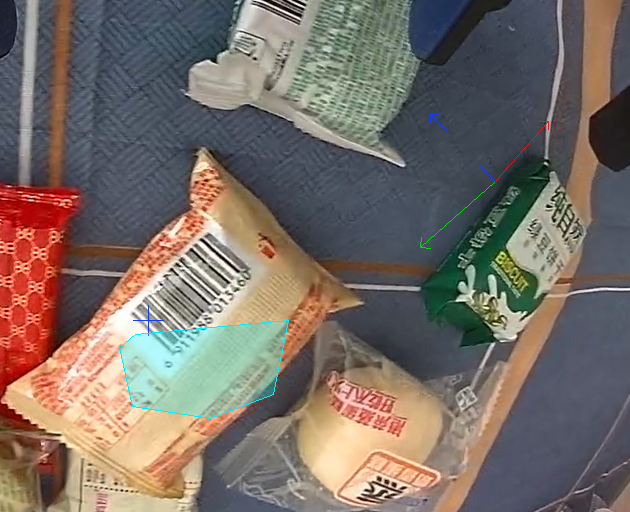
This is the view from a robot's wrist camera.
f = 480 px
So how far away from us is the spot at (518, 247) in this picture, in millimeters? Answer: 167 millimeters
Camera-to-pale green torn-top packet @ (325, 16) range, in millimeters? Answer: 107 millimeters
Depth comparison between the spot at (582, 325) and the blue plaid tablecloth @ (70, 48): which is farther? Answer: The spot at (582, 325)
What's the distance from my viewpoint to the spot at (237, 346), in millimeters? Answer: 122 millimeters
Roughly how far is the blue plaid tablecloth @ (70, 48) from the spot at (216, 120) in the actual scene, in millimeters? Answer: 48 millimeters
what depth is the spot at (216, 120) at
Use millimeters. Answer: 133 millimeters
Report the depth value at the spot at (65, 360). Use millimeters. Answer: 122 millimeters
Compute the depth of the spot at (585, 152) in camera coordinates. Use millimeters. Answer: 198 millimeters
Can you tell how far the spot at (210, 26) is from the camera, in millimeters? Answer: 122 millimeters
